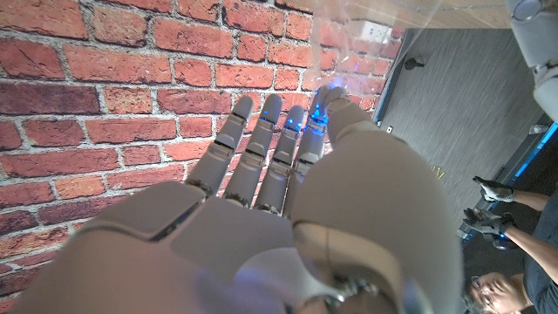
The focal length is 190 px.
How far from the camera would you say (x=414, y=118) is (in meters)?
1.752

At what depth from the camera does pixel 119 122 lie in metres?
0.463

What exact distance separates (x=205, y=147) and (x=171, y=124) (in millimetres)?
110

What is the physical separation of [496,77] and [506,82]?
65 millimetres

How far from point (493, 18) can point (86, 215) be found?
1054mm

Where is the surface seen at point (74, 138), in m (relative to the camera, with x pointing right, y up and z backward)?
(-0.469, 0.053, -0.438)

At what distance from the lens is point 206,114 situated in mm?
554

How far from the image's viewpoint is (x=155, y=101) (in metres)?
0.482

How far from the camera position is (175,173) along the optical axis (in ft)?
1.933

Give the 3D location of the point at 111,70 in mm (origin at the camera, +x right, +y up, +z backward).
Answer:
(-368, 186, -416)

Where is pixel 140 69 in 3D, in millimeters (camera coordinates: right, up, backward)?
(-321, 198, -439)

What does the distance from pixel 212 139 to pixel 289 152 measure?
1.668 ft

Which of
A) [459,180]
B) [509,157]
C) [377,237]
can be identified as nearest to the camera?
[377,237]

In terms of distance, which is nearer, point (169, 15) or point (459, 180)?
point (169, 15)

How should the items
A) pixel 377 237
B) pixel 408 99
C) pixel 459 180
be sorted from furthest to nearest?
1. pixel 408 99
2. pixel 459 180
3. pixel 377 237

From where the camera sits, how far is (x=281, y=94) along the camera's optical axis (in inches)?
25.41

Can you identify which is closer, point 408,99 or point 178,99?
point 178,99

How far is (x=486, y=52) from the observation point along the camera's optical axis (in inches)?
52.14

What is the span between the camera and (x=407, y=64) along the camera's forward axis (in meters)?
1.744

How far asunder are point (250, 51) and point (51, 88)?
42.7 centimetres

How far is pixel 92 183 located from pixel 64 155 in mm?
85

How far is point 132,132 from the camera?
19.09 inches

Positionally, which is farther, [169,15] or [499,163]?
[499,163]
